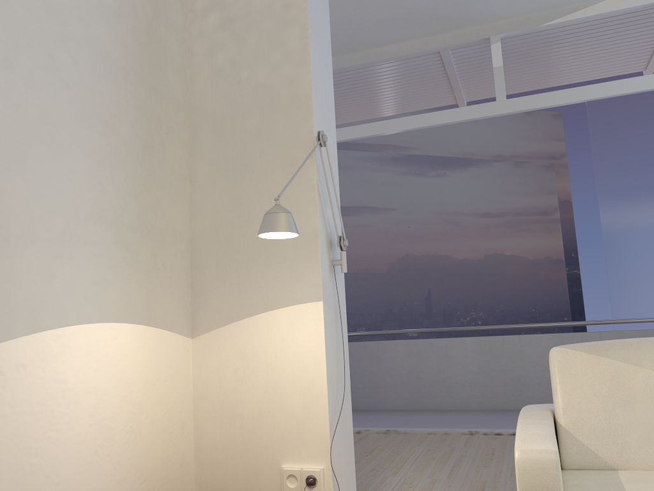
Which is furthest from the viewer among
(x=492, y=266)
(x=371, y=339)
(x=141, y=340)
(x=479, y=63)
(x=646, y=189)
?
(x=492, y=266)

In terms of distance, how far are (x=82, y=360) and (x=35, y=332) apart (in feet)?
0.81

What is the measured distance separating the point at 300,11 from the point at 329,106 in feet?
1.61

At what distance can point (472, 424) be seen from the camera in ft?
16.6

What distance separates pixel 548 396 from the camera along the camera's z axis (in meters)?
5.64

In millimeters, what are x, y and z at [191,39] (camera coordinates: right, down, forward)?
(-733, -1109, 3058)

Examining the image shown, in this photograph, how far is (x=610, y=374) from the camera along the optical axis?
2253 millimetres

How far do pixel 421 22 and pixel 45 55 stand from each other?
367cm

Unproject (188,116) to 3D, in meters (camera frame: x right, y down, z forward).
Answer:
(-0.74, -0.69, 3.01)

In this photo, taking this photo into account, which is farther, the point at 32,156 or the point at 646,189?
the point at 646,189

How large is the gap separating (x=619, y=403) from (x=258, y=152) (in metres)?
1.94

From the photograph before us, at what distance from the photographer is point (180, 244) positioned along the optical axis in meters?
2.83

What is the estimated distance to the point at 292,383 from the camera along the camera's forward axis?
2.64m

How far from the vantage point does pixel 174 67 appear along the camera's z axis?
2937 millimetres

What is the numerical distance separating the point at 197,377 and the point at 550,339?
13.4 feet

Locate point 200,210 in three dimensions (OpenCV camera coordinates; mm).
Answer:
(-649, -179, 2913)

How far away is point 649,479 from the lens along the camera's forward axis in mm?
1962

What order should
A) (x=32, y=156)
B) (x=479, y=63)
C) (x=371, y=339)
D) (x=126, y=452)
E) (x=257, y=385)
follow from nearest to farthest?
(x=32, y=156), (x=126, y=452), (x=257, y=385), (x=479, y=63), (x=371, y=339)

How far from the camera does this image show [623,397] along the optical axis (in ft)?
7.20

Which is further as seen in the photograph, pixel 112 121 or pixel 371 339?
pixel 371 339

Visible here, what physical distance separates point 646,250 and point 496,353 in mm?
1882

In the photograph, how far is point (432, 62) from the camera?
5.61 metres

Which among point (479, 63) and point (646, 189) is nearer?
point (646, 189)
